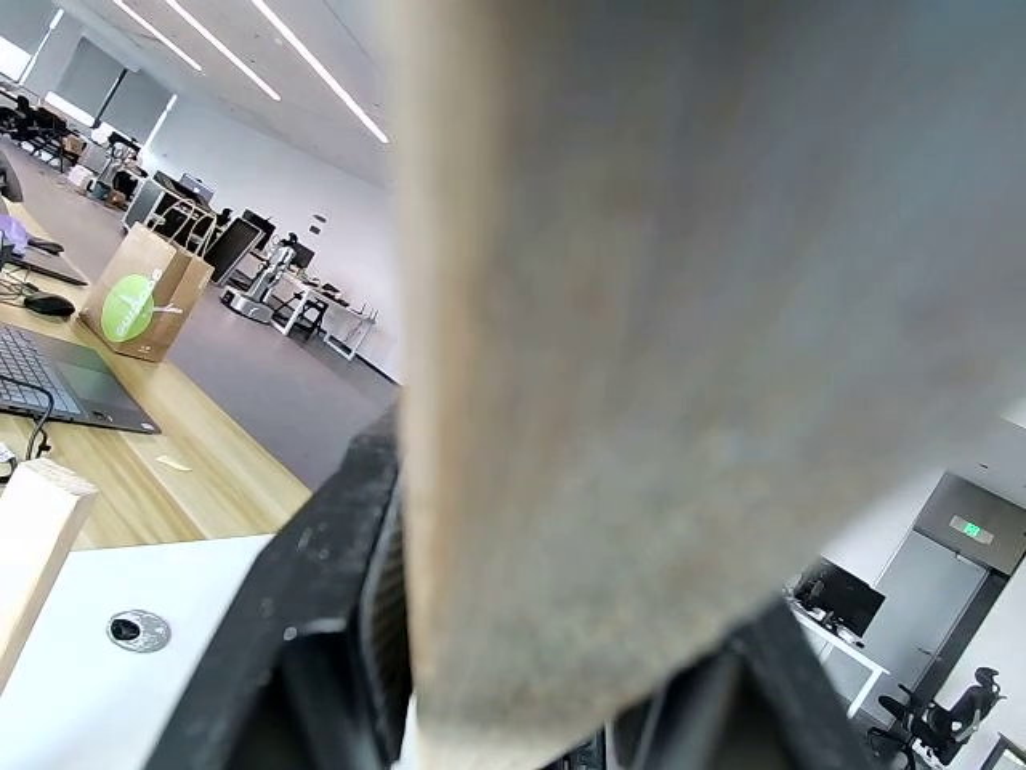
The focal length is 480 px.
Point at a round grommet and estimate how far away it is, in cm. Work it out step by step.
Position in the image: (140, 629)
Edge pixels: (132, 652), (145, 612)
Span in pixels = sqrt((145 - 132)^2 + (652 - 612)^2) = 42 px
Physical span: about 4.4 cm
Depth = focal length * physical span / span in pixels = 480 * 4.4 / 42 = 50.3 cm
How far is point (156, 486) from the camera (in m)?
0.722
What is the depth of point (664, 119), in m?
0.036
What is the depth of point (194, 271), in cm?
112.7
